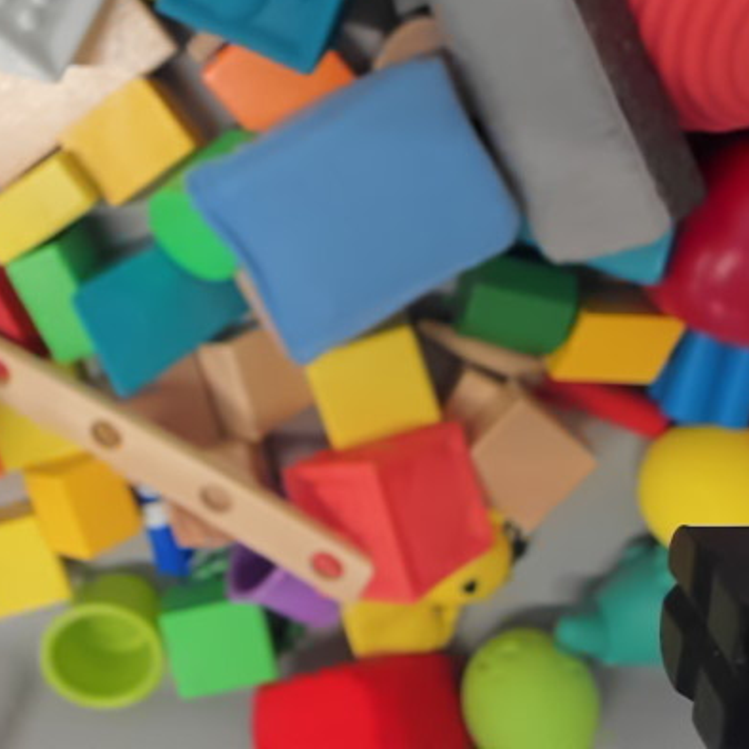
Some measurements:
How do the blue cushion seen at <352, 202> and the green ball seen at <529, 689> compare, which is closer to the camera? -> blue cushion
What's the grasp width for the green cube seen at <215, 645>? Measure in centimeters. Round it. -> 5
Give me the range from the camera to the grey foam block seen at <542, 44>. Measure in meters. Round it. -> 0.30
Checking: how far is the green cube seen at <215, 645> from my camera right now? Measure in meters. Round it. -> 0.44
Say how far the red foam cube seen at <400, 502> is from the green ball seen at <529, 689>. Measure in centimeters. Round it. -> 12
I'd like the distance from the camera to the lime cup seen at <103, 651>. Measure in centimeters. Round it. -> 46
